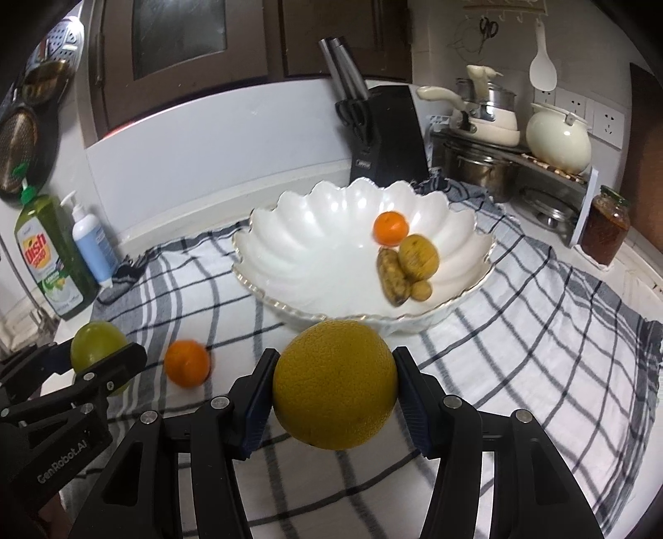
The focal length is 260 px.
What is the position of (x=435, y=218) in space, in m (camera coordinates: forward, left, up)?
(0.328, -0.138, 0.092)

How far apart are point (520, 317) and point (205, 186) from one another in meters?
0.537

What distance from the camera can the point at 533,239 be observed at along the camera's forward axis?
0.333 meters

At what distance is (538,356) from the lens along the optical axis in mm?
195

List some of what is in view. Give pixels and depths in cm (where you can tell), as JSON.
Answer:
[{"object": "jar", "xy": [605, 226]}, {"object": "white scalloped bowl", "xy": [315, 232], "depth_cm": 36.1}, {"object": "black knife block", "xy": [385, 133], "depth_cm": 39.2}, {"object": "cream kettle", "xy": [557, 139]}, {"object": "large yellow citrus", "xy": [335, 384], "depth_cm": 8.4}]

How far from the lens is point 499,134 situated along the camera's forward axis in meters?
0.385

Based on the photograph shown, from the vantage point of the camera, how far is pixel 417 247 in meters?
0.242

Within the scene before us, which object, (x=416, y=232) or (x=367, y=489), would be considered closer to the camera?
(x=367, y=489)

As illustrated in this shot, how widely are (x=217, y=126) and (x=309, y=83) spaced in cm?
19.4

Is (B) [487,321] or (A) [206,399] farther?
(B) [487,321]

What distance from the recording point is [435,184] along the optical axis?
0.448 m

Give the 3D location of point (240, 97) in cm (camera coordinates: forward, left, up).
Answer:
(34.2, 16.8, 33.3)

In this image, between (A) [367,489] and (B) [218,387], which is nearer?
(A) [367,489]

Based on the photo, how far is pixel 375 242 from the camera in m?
0.348

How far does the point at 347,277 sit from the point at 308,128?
340 mm

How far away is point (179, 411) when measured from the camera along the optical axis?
0.590 ft

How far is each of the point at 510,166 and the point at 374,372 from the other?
574 millimetres

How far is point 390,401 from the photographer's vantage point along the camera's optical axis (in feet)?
0.300
